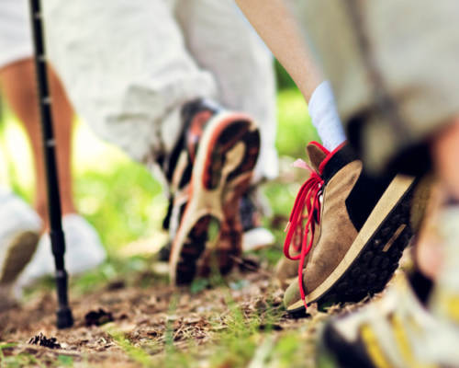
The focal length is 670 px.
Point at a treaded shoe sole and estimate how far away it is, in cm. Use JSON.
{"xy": [209, 189], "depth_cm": 97.7}
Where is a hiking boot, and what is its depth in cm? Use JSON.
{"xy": [207, 187], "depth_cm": 97.5}
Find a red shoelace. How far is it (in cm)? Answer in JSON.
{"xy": [298, 221], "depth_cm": 82.8}
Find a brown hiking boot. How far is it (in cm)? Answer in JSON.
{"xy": [348, 229], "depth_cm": 71.5}
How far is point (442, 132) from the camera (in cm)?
54.2
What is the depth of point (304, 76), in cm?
72.1
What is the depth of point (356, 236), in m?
0.713
